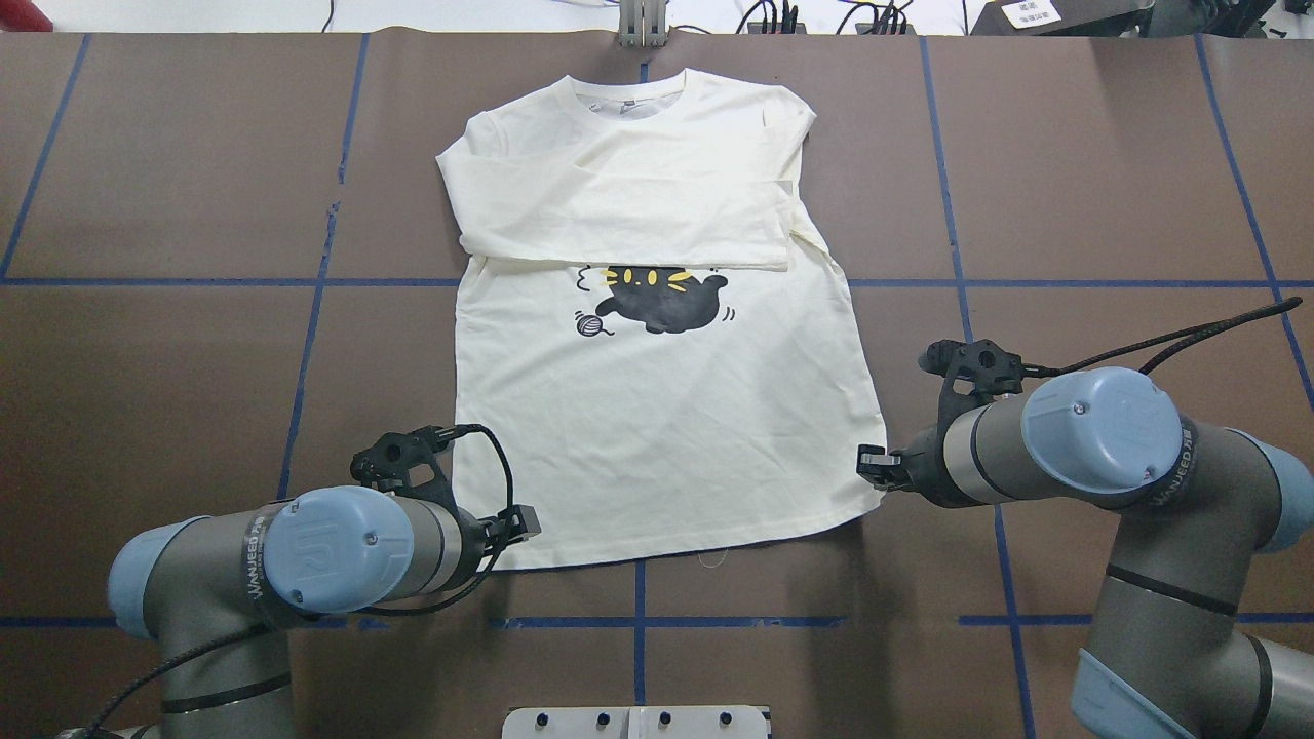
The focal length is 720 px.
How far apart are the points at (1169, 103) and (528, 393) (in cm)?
97.0
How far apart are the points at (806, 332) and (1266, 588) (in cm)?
56.9
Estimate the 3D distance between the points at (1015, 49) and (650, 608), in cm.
92.5
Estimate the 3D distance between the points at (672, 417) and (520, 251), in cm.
28.2
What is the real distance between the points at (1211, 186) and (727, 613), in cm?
86.7
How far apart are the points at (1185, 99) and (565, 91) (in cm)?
87.6
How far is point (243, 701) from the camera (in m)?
0.449
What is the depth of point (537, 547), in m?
0.783
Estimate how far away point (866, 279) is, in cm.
90.3
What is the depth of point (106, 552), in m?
0.771
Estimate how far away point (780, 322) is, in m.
0.879
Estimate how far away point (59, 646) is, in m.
0.737
